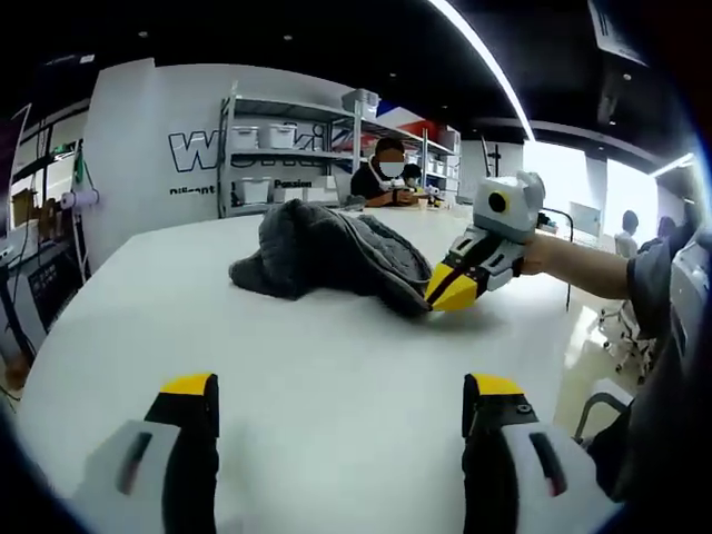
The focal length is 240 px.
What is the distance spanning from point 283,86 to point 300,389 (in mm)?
3288

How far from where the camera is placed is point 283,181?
2.687 meters

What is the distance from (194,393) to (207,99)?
2961 mm

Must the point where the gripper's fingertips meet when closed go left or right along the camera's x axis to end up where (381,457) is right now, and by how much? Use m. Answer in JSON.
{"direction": "right", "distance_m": 0.020}

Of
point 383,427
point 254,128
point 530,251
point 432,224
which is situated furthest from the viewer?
point 254,128

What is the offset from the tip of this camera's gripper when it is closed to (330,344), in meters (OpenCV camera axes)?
(-0.016, 0.018, 0.083)

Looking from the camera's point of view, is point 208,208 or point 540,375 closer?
point 540,375

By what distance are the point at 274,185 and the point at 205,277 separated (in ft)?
8.577

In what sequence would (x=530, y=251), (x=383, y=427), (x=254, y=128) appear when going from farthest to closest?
(x=254, y=128)
(x=530, y=251)
(x=383, y=427)

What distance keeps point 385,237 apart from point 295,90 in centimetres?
313.8

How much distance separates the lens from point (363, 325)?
0.239m

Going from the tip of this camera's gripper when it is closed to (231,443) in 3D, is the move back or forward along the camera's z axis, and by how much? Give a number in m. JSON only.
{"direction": "back", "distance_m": 0.024}

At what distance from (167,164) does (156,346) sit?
2.587 metres

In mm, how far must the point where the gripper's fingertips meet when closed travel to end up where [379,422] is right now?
53

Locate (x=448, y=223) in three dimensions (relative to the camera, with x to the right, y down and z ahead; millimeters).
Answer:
(452, -216, 1008)

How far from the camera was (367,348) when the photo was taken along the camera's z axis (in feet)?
0.664

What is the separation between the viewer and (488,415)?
6.4cm

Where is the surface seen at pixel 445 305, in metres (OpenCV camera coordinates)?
(0.090, 0.034, 0.210)

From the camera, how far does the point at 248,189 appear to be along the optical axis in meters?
2.060

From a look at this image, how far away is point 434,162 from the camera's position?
381.3 centimetres

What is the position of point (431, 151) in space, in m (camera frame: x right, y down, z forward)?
(1.691, -2.496, 4.325)

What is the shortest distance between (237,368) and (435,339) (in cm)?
18.3

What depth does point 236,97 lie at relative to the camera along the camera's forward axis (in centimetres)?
148.5

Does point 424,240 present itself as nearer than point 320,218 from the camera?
No

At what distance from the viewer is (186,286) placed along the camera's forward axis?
29.9 centimetres

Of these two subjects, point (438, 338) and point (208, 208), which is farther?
point (208, 208)

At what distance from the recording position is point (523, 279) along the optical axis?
0.367 metres
